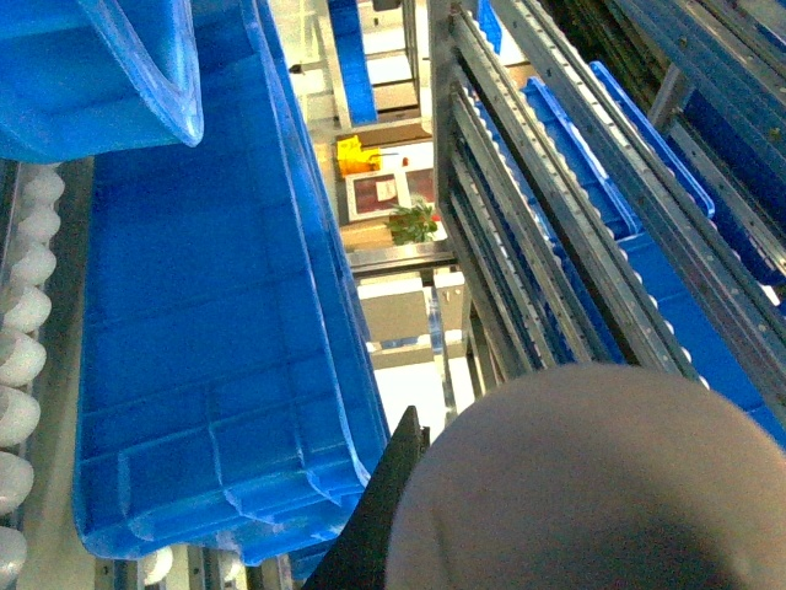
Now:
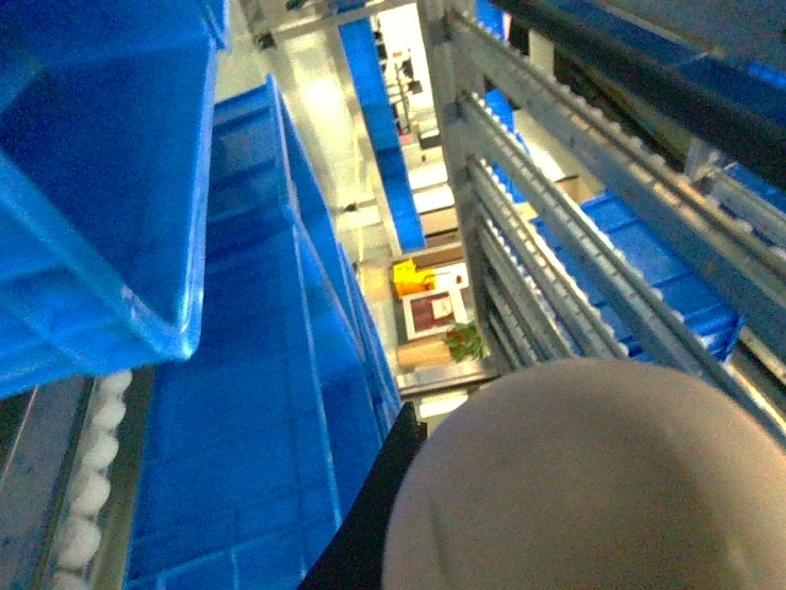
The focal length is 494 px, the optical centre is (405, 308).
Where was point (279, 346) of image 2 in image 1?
[252, 194]
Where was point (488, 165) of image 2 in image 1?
[474, 18]
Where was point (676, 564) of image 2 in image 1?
on the gripper
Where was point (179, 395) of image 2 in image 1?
[126, 246]
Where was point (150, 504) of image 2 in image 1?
[100, 373]
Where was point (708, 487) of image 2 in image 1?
on the gripper
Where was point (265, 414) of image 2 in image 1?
[240, 274]
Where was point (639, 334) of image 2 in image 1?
[645, 216]
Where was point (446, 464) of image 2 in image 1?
on the gripper
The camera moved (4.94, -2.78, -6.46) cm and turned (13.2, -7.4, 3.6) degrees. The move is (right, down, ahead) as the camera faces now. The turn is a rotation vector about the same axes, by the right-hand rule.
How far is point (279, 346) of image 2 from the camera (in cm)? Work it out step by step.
Same point in image 1: (252, 194)
Lens distortion: small
Corrected for the turn = (252, 194) rotated by (-13.2, 7.4, -3.6) degrees = (320, 319)
Parallax in x = 320 - 279 = 41 px
Pixels from centre = 320 - 405 = -85 px
Depth = (focal length × move right - pixels from centre × move ahead) / parallax = (494 × 4.94 - (-85) × (-6.46)) / 41 = (2440.36 - 549.1) / 41 = 1891.26 / 41 = 46.1 cm
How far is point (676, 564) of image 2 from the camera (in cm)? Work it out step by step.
Same point in image 1: it moves with the camera, so can't triangulate
Estimated depth ≈ 6.4 cm
